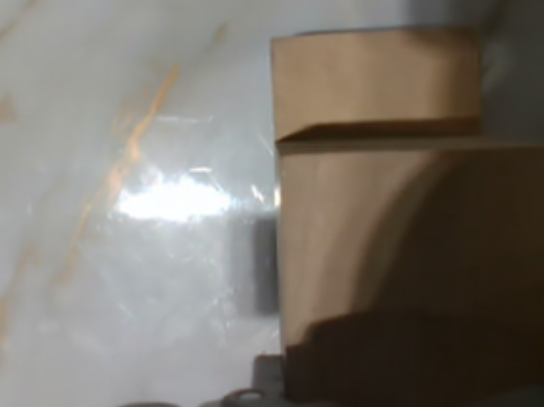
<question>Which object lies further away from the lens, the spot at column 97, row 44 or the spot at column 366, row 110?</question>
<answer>The spot at column 97, row 44 is the farther one.</answer>
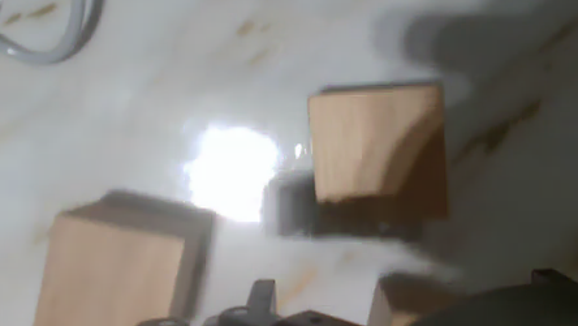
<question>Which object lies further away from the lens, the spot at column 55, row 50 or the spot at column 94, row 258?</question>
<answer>The spot at column 55, row 50 is the farther one.</answer>
